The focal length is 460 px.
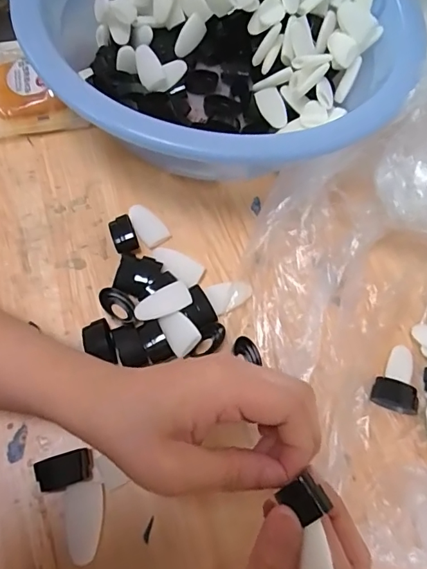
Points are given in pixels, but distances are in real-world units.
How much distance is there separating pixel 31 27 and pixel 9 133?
0.12m

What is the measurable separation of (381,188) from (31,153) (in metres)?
0.31

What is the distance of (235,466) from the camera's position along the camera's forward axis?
0.735ft

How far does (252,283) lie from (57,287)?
0.16 m

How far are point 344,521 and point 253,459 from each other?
54 mm

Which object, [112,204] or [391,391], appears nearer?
[391,391]

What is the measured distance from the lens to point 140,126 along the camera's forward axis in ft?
1.01

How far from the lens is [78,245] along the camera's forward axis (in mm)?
387

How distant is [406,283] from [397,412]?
104 mm

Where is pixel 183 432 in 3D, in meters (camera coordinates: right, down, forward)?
(-0.014, 0.067, 0.220)

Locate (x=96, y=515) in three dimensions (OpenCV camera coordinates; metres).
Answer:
(-0.075, 0.145, 0.308)

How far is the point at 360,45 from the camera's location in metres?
0.42

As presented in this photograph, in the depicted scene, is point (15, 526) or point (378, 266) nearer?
point (15, 526)

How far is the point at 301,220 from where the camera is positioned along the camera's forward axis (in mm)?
385

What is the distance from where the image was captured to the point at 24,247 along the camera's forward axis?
1.248 ft

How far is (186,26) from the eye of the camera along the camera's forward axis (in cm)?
45.3

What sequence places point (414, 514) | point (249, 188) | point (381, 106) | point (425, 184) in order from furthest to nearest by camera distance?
point (249, 188) > point (425, 184) > point (381, 106) > point (414, 514)

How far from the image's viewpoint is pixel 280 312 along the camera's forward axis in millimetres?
380

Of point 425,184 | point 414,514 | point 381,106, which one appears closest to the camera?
point 414,514

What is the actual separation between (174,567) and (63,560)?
7.0 cm

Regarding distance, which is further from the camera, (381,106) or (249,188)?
(249,188)

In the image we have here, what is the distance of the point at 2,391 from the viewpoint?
0.853 ft

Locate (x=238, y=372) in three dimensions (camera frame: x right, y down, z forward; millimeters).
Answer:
(12, 41, 227)
